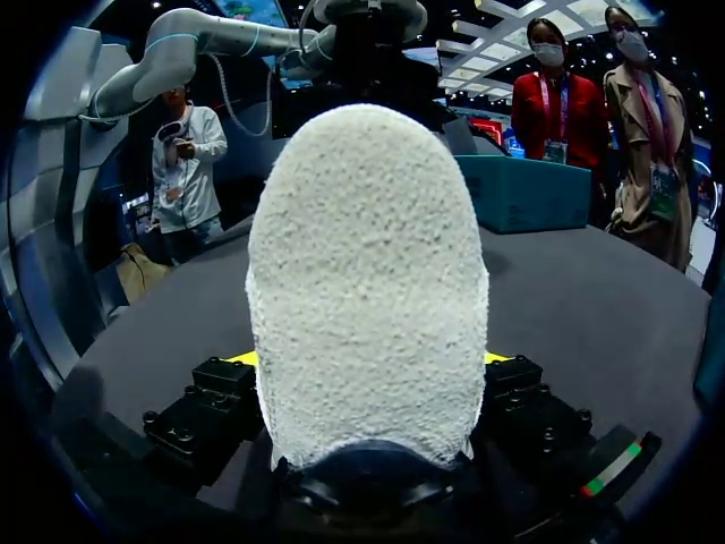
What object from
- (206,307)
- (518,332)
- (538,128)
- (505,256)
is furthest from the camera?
(538,128)

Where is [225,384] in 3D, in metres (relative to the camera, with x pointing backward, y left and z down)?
(-0.065, 0.049, 0.043)

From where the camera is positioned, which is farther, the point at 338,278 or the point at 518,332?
the point at 518,332

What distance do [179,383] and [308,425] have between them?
153 millimetres

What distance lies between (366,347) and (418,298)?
0.66 inches

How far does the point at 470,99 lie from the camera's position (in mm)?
4402

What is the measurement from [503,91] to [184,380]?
23.463 feet

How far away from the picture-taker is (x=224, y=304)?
232 mm

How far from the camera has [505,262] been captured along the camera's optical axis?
0.281 metres

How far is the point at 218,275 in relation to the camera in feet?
1.001

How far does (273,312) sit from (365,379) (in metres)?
0.028

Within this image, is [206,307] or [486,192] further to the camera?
[486,192]

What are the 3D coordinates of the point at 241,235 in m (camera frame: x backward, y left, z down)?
(-0.519, 0.303, -0.063)

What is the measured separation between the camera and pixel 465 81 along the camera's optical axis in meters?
4.228

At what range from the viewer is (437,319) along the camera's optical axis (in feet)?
0.182

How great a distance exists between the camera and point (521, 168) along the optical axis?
33.7cm

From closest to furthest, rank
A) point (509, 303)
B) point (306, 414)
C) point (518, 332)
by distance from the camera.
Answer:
point (306, 414) → point (518, 332) → point (509, 303)

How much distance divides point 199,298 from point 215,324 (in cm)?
7.9

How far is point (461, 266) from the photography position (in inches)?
2.30

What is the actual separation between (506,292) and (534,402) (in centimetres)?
18.5

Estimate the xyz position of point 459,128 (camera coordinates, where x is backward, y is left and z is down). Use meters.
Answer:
(-0.737, -0.334, -0.486)

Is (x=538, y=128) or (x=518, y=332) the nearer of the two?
(x=518, y=332)

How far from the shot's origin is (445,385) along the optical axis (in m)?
0.054
